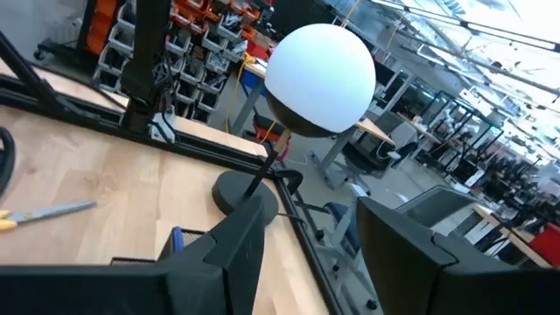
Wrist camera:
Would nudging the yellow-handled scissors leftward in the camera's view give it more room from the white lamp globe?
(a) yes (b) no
a

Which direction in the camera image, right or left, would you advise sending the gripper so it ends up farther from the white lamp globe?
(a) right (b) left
b

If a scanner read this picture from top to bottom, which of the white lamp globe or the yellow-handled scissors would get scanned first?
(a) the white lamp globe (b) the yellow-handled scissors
a

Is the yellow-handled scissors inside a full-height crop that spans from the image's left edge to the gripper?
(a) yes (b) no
a

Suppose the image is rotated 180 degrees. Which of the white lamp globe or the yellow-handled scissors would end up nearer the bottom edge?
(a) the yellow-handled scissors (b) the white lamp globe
b

